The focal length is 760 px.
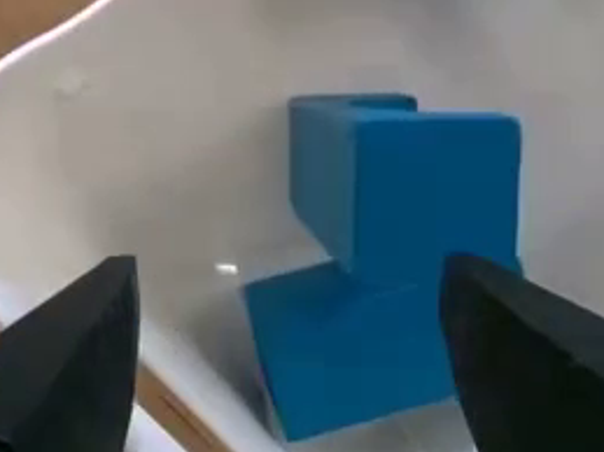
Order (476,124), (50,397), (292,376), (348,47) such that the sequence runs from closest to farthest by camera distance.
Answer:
(50,397) < (476,124) < (292,376) < (348,47)

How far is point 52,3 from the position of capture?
0.173 metres

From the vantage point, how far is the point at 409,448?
21.6 cm

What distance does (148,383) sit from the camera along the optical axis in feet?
0.651

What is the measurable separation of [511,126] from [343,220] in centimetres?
3.3

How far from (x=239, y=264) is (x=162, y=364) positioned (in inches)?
1.30

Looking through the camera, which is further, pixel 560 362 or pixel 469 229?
pixel 469 229

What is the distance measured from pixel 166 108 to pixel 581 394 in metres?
0.131

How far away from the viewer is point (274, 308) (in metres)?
0.174

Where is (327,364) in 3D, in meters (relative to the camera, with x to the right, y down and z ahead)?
(0.005, 0.030, 0.169)

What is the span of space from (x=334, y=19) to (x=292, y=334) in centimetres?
7.8

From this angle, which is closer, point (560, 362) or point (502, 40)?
point (560, 362)

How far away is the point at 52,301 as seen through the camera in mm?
87

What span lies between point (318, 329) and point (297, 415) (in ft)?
0.062

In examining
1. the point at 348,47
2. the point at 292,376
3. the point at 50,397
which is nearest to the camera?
the point at 50,397

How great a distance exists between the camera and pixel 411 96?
0.191 meters

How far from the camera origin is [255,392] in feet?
0.673

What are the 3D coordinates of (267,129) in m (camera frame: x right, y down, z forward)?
(-0.009, -0.025, 0.191)

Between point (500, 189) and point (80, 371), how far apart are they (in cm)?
8.7

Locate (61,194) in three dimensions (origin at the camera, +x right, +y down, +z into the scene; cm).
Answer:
(-6.0, -0.8, 18.2)

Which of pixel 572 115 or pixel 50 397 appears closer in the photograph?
pixel 50 397

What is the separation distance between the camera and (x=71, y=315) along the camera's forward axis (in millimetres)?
83

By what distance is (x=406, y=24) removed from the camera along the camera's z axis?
0.625 ft
